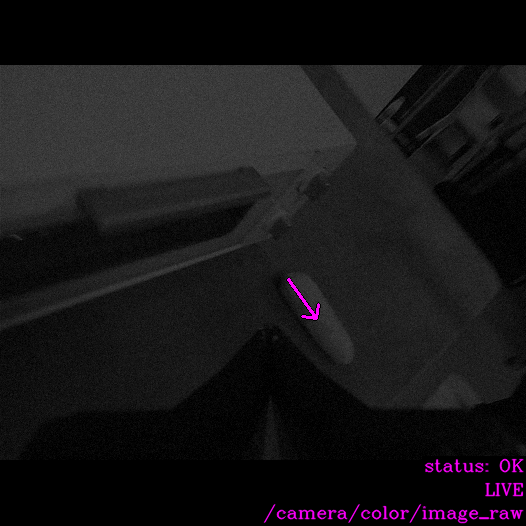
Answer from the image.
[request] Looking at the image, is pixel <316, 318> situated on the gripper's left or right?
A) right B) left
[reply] A
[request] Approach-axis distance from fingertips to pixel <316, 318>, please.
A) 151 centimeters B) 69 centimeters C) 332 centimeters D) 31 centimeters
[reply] D
